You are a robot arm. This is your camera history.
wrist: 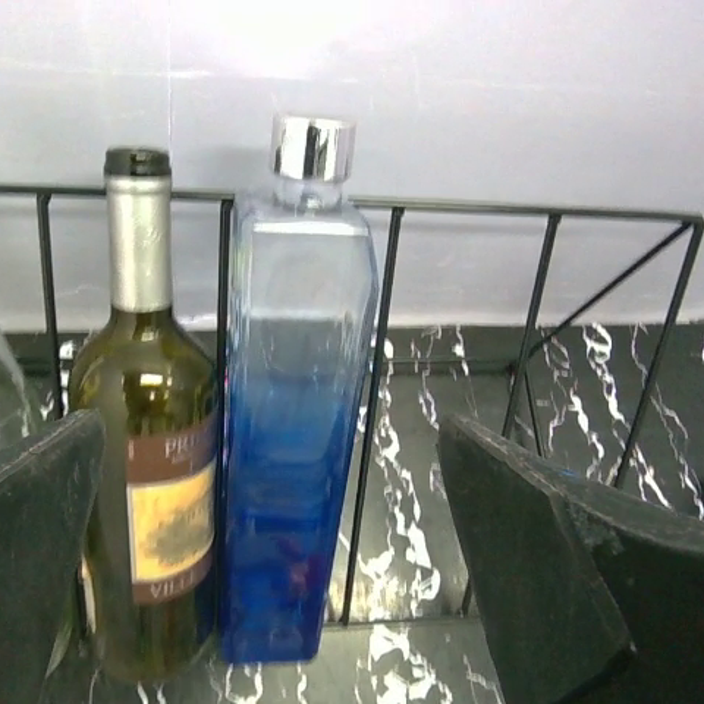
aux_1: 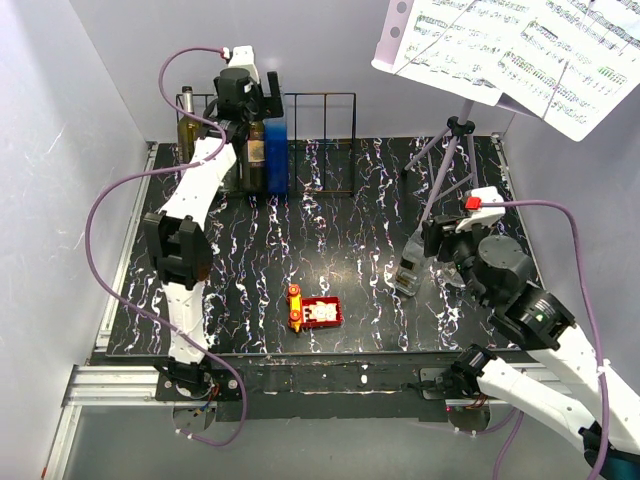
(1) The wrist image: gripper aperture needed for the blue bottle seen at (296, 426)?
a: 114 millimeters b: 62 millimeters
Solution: b
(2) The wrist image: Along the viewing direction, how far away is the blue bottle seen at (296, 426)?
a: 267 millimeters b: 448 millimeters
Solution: a
